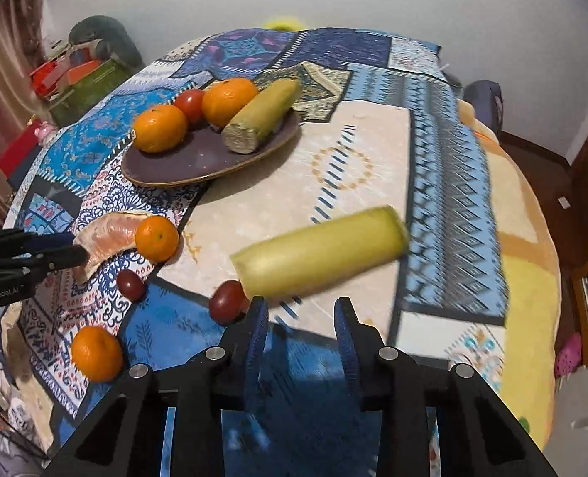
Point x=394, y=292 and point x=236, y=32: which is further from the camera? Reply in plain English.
Between point x=394, y=292 and point x=236, y=32, the object deeper in the scene is point x=236, y=32.

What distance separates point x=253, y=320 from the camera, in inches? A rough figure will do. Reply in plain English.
The range from the camera to point x=253, y=320 is 4 inches.

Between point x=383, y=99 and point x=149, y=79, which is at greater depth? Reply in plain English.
Between point x=149, y=79 and point x=383, y=99, the one that lies farther from the camera is point x=149, y=79.

